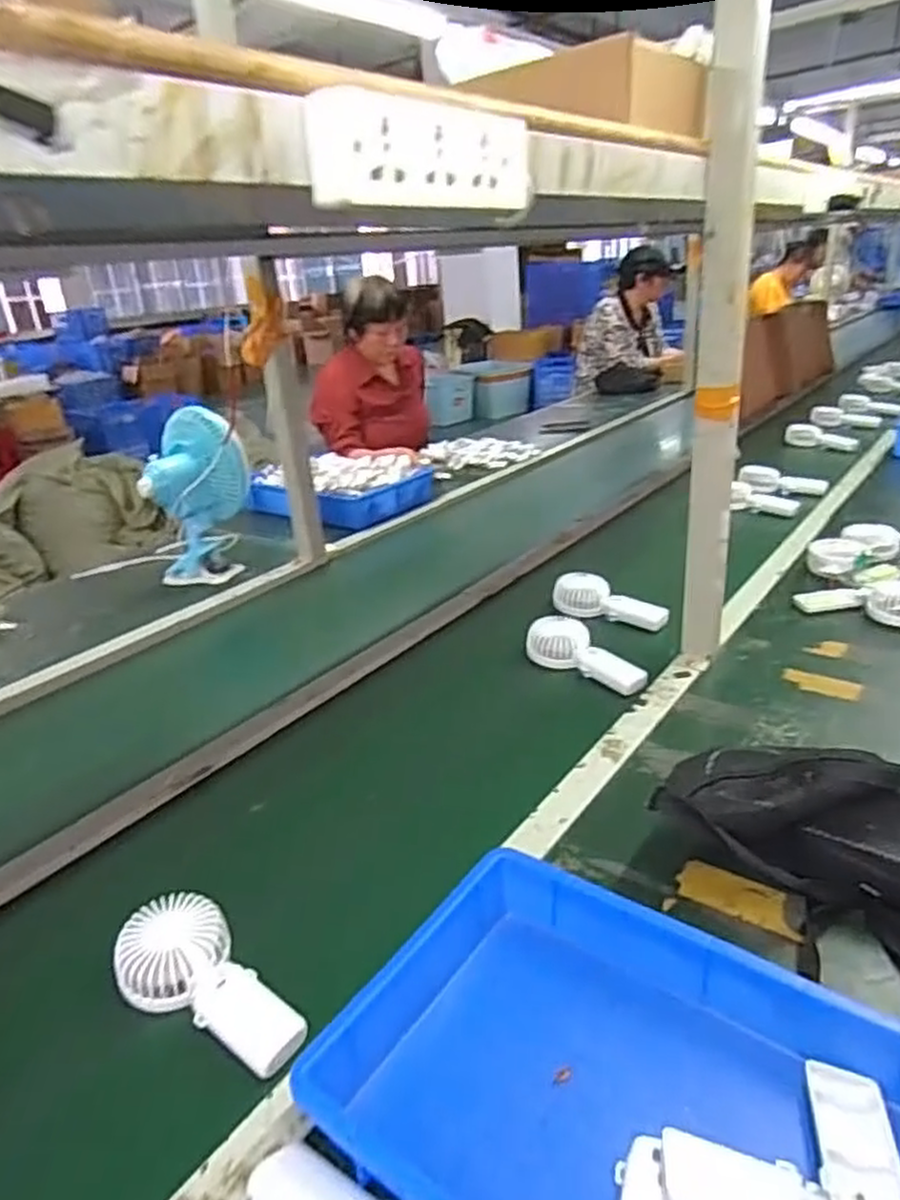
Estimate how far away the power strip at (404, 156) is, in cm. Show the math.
Endpoints: (306, 146), (528, 152)
Physical size ≈ 12.8 cm
Size in the image = √((528 − 306)² + (152 − 146)²) = 222 px
Focal length ≈ 730 px
Depth = focal length × physical size / size in the image = 730 × 12.8 / 222 = 42.1 cm
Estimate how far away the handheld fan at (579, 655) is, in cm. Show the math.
Endpoints: (526, 633), (647, 676)
Physical size ≈ 17.6 cm
Size in the image = √((647 − 526)² + (676 − 633)²) = 128 px
Depth = focal length × physical size / size in the image = 730 × 17.6 / 128 = 100.4 cm
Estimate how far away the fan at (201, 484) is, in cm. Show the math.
Endpoints: (193, 405), (193, 585)
Physical size ≈ 35.1 cm
Size in the image = 585 − 405 = 180 px
Depth = focal length × physical size / size in the image = 730 × 35.1 / 180 = 142.3 cm
